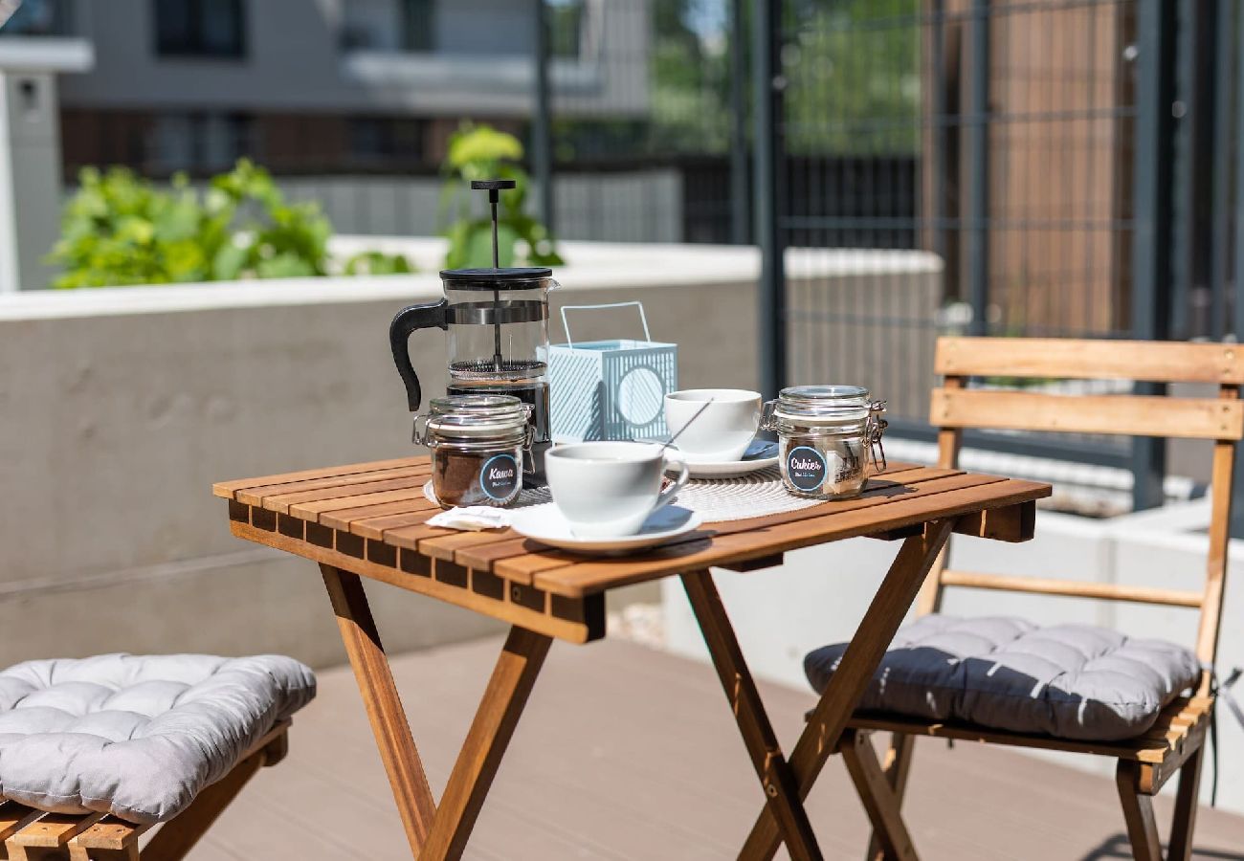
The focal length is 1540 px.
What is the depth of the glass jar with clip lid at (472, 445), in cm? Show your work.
Edges: (414, 435), (530, 435)
Physical size ≈ 13.8 cm
Size in pixels = 530 - 414 = 116 px
Distance = focal length * physical size / size in pixels = 1540 * 13.8 / 116 = 183.2 cm
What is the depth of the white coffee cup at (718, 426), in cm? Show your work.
Edges: (665, 423), (759, 423)
Physical size ≈ 12.0 cm
Size in pixels = 759 - 665 = 94 px
Distance = focal length * physical size / size in pixels = 1540 * 12.0 / 94 = 196.6 cm
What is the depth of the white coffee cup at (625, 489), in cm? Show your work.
Edges: (546, 477), (687, 477)
Physical size ≈ 14.9 cm
Size in pixels = 687 - 546 = 141 px
Distance = focal length * physical size / size in pixels = 1540 * 14.9 / 141 = 162.7 cm
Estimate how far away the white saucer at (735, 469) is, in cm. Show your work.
Edges: (690, 476), (778, 445)
Physical size ≈ 12.0 cm
Size in pixels = sqrt((778 - 690)^2 + (476 - 445)^2) = 93 px
Distance = focal length * physical size / size in pixels = 1540 * 12.0 / 93 = 198.7 cm
